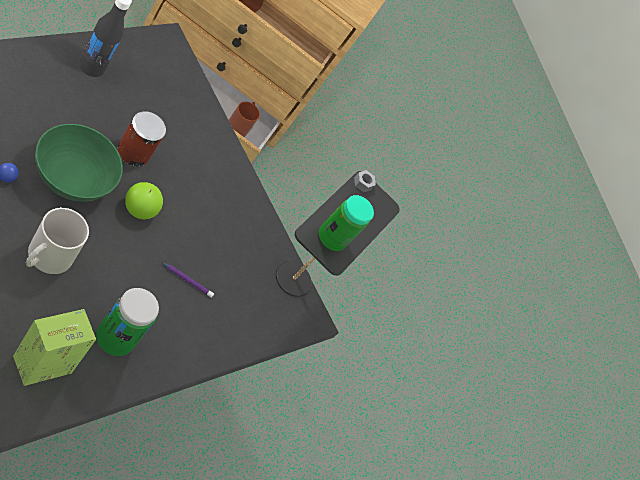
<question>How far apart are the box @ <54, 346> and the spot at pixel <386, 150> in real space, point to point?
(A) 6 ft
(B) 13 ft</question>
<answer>A</answer>
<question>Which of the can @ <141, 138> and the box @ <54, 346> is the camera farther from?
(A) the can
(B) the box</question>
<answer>A</answer>
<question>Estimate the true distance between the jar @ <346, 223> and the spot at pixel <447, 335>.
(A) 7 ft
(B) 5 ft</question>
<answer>B</answer>
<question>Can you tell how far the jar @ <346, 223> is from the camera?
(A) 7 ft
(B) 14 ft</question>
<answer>A</answer>
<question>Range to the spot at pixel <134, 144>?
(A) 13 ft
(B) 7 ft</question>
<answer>B</answer>
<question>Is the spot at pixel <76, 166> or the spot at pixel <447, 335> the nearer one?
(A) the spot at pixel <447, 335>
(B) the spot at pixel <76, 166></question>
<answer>B</answer>
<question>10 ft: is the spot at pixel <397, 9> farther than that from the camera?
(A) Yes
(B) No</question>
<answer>A</answer>
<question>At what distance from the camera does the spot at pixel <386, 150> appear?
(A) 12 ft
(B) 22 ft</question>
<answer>A</answer>
